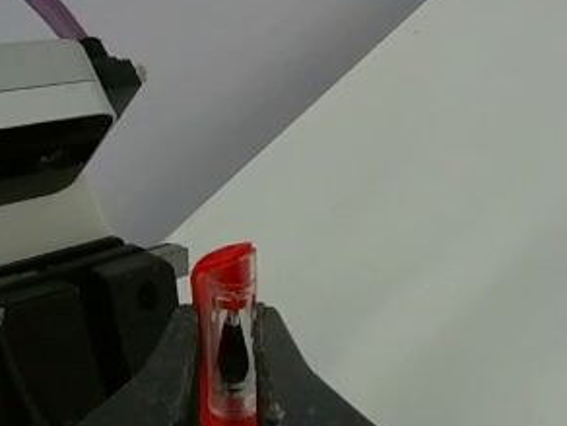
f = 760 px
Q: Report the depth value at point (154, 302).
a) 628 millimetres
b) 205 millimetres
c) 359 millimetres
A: b
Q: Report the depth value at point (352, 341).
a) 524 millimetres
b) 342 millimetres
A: a
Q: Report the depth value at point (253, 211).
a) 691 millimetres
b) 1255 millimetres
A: a
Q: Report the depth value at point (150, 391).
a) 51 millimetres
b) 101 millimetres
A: b
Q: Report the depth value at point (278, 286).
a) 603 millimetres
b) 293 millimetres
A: a
